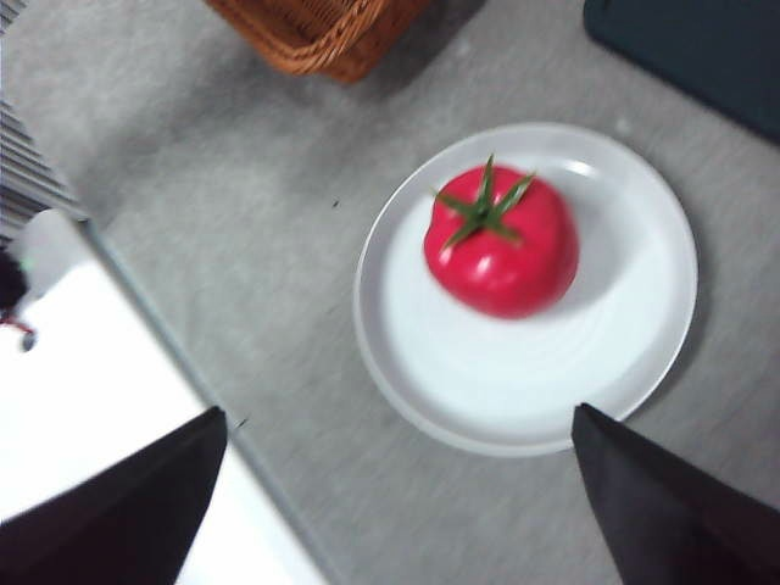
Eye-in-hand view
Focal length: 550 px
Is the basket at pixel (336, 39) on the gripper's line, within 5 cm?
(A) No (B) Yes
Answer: (A)
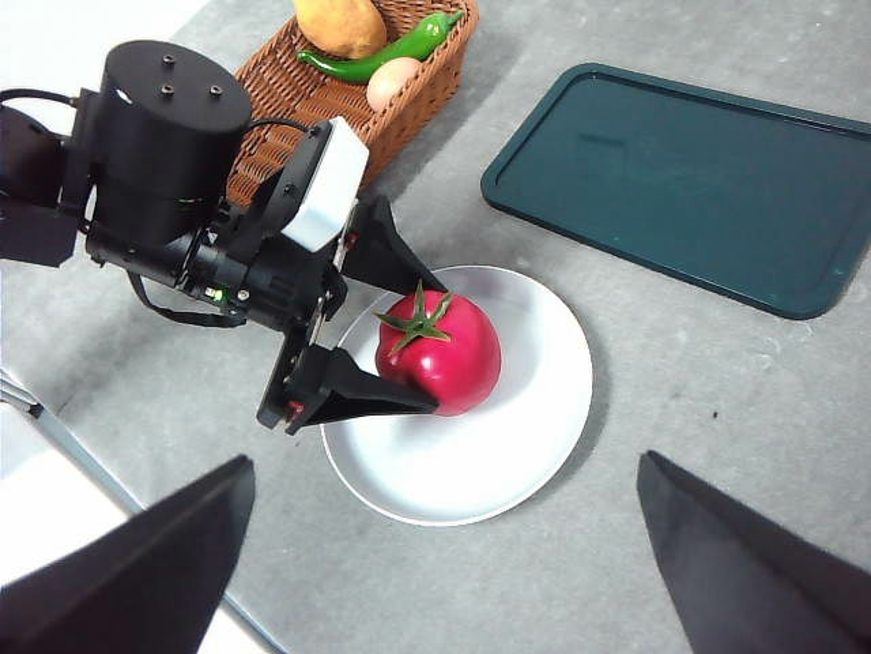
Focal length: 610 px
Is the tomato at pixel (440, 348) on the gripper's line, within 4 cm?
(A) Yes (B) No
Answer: (B)
